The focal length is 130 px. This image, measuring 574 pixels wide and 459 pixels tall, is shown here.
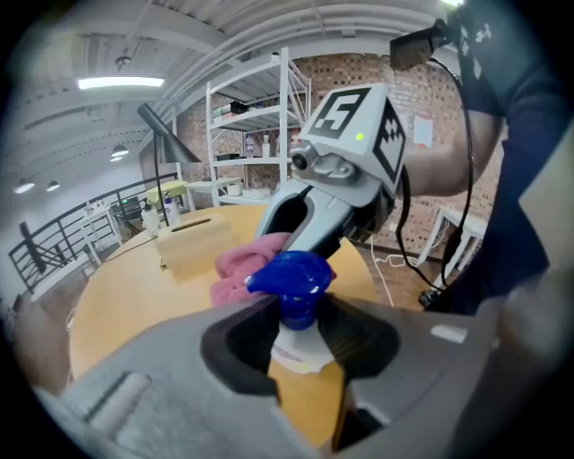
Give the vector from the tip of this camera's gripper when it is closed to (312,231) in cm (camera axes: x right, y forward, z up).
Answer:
(0.9, 0.6, 5.0)

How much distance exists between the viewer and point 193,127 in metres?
1.948

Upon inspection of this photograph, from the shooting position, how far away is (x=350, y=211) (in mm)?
109

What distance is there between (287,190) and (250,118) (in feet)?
4.483

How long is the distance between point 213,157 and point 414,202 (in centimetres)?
235.8

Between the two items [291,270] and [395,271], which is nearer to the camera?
[291,270]

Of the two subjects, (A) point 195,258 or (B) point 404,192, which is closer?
(B) point 404,192

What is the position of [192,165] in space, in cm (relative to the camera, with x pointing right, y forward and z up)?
(-212.3, 231.1, 130.7)

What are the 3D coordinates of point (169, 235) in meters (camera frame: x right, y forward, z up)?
(-0.352, 0.304, -0.023)

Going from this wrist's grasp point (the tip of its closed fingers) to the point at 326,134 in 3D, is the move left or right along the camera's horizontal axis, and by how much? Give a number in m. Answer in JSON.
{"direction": "right", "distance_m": 0.023}

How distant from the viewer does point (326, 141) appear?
0.106m

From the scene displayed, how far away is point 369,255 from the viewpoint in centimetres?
157.3

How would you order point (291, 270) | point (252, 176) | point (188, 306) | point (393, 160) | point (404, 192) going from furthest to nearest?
point (252, 176) → point (188, 306) → point (404, 192) → point (393, 160) → point (291, 270)

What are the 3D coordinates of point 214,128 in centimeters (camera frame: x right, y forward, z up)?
(-84.4, 114.2, 106.5)

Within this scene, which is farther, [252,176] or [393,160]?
[252,176]

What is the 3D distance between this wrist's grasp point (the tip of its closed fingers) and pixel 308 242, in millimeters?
41

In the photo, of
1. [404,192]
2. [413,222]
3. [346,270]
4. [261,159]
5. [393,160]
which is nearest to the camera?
[393,160]

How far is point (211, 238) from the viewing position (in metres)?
0.378

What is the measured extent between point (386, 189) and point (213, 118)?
5.852 ft

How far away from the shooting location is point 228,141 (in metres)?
1.813

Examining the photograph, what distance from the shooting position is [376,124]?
7.8 centimetres

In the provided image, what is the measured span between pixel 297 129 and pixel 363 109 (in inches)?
60.79

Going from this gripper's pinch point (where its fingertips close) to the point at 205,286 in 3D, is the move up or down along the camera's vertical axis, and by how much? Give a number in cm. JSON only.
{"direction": "down", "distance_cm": 8.7}

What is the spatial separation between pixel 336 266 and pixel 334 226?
279mm

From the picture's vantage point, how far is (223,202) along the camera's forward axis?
1.601 meters

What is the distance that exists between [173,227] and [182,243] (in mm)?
83

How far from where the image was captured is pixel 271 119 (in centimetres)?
112.2
